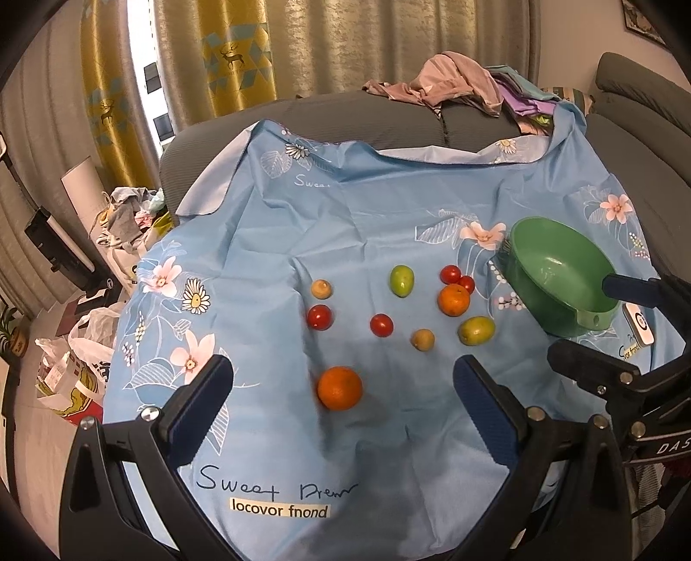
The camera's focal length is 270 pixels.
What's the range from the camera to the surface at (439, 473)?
Roughly 186 mm.
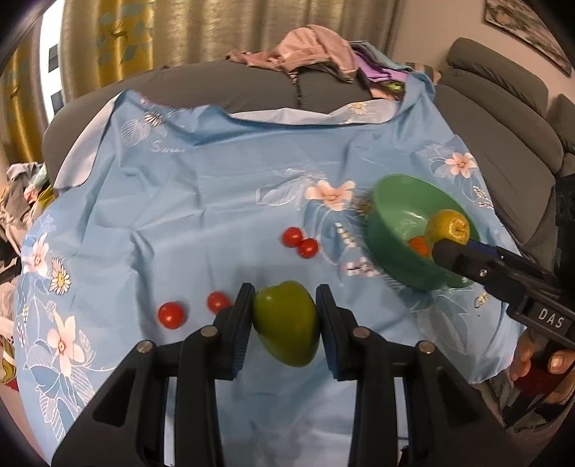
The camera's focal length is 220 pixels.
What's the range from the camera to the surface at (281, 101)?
Roughly 534 mm.
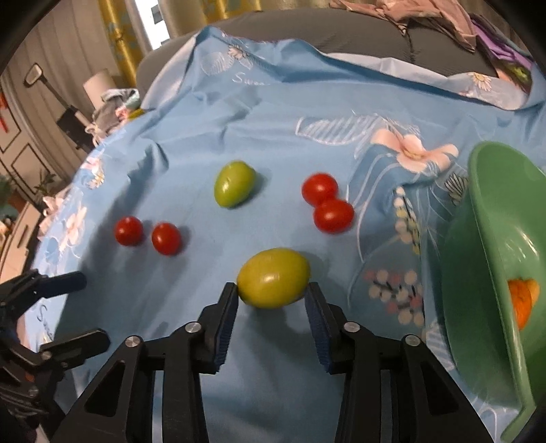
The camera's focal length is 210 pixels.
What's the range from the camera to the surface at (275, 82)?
Roughly 374 mm.
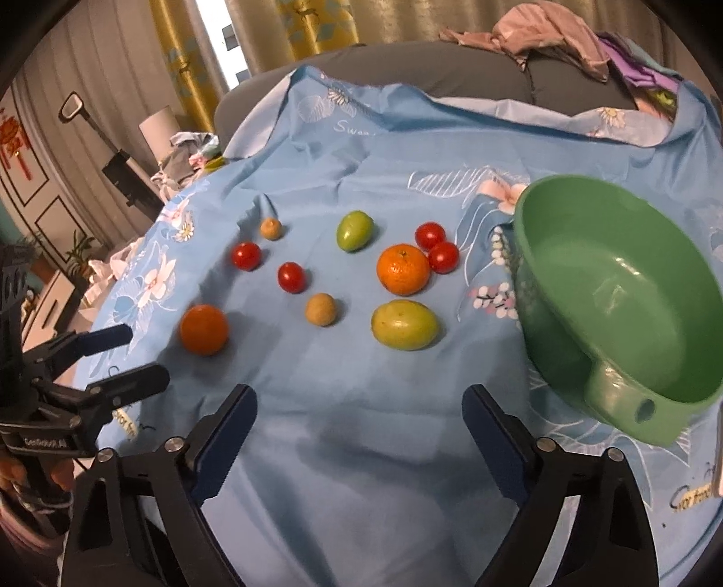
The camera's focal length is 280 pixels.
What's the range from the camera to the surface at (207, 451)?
Roughly 66 mm.
